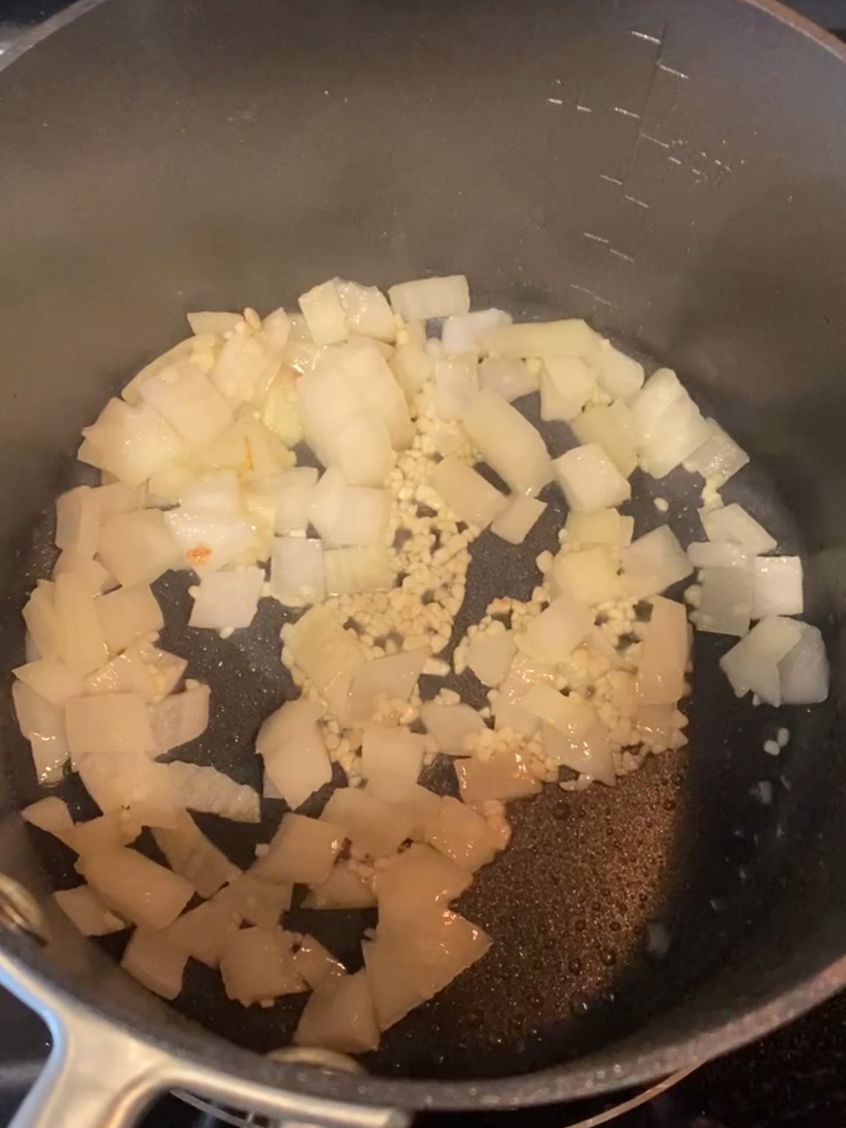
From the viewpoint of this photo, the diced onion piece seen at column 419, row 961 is 305 millimetres away.
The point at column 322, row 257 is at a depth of 356 millimetres.
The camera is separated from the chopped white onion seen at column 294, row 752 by 324 millimetres.
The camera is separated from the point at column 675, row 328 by 361 millimetres.
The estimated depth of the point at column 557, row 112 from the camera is 327 millimetres.
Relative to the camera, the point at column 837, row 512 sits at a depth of 344 millimetres.
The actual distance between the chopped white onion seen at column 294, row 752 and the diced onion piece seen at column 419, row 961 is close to 48 millimetres.
